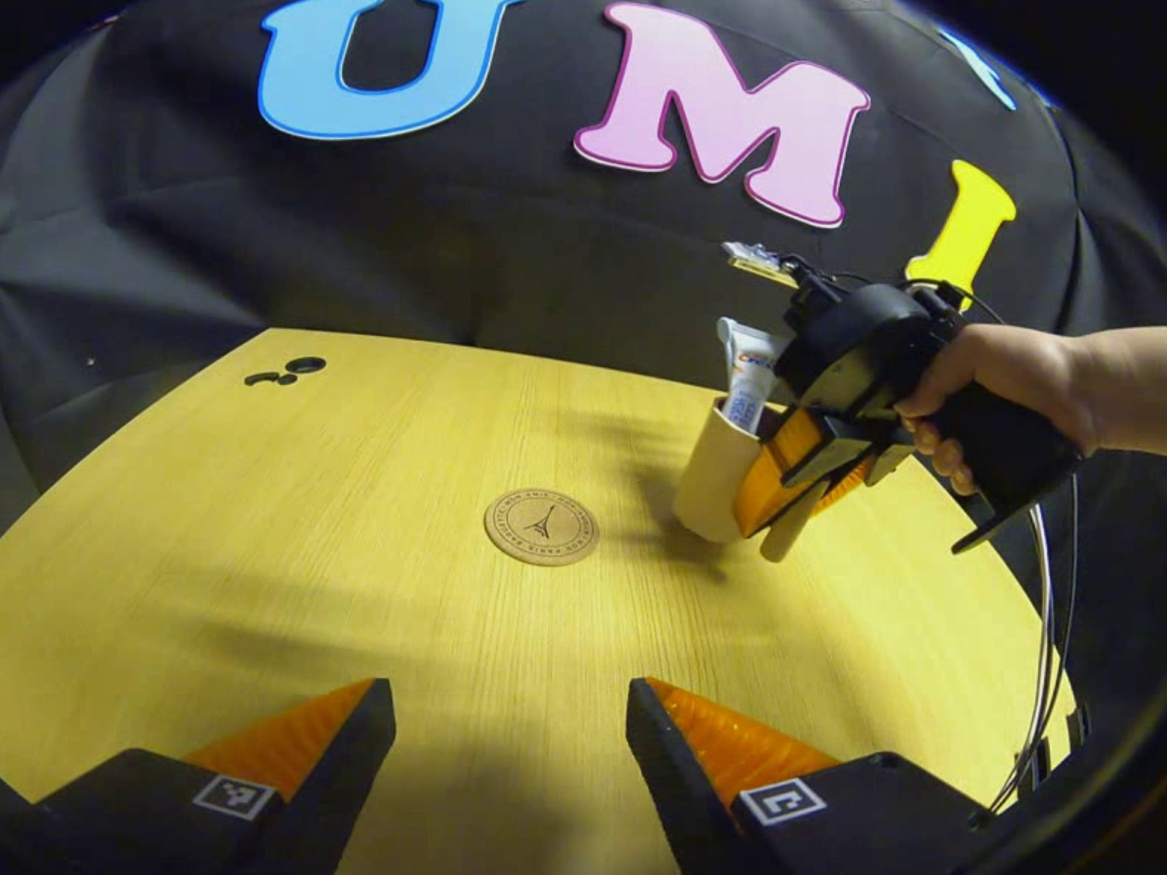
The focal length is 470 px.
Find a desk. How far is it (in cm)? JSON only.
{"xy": [283, 573], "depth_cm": 29.1}
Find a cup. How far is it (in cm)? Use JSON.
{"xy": [716, 474], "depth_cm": 31.6}
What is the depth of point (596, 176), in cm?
43.8
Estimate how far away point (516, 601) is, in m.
0.309
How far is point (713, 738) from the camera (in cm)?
10.0
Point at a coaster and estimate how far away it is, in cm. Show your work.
Pixel: (541, 526)
Endpoints: (484, 515), (599, 538)
Size in the image = √((599 - 484)² + (538 - 515)²) = 117 px
True size ≈ 9.4 cm
Depth = focal length × true size / size in the image = 470 × 9.4 / 117 = 37.8 cm
